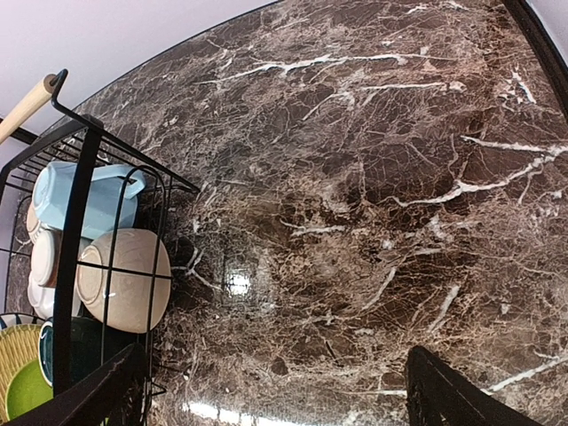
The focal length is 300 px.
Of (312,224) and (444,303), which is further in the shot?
(312,224)

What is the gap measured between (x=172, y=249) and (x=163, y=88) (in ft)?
0.852

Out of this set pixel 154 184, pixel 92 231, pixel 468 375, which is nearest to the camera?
pixel 468 375

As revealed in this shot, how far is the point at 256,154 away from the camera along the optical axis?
1.020 feet

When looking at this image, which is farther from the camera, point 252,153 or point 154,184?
point 154,184

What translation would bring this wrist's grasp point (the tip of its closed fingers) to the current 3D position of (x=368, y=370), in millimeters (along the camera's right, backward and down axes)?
(73, -119, 73)

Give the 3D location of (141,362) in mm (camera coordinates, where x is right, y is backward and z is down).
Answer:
(-47, -90, 52)

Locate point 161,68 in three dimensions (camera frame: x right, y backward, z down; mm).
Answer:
(-192, -446, -243)

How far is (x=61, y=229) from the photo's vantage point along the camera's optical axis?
0.265 m

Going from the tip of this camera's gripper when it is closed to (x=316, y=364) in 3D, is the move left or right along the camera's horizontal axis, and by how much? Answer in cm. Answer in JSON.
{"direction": "right", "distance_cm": 3.3}

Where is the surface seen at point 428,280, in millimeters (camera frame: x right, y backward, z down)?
(118, -212, 52)

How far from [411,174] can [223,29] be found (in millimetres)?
356

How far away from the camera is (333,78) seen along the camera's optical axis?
0.295 m

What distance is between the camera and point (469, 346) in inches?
7.23

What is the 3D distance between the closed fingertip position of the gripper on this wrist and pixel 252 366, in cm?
18.4

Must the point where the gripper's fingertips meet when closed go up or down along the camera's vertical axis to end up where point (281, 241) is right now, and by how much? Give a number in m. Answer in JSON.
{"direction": "up", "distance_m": 0.027}

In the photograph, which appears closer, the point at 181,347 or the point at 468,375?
the point at 468,375

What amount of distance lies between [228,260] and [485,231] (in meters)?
0.233

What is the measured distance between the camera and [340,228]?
0.834 ft

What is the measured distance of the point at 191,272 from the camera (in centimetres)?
30.9

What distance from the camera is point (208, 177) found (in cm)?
33.2

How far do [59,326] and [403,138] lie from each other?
1.018 feet

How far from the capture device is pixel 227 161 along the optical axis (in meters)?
0.326

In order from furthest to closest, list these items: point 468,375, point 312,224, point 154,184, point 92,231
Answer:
point 154,184, point 92,231, point 312,224, point 468,375

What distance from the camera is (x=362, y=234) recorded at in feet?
0.803

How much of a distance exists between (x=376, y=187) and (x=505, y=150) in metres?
0.123

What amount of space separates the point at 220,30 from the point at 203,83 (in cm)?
10.9
